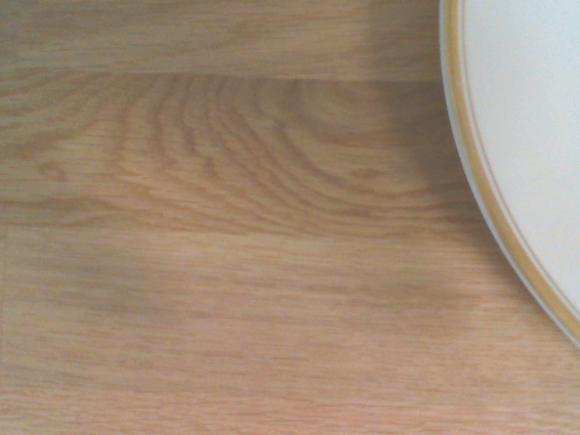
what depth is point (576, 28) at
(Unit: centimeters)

approx. 17.9 centimeters

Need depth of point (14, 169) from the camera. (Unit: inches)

approx. 7.6 inches

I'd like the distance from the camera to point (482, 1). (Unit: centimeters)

approx. 17.6 centimeters

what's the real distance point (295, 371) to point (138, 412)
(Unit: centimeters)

approx. 4.9 centimeters

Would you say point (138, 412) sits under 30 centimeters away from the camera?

yes

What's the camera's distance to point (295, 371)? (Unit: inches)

approx. 7.4 inches

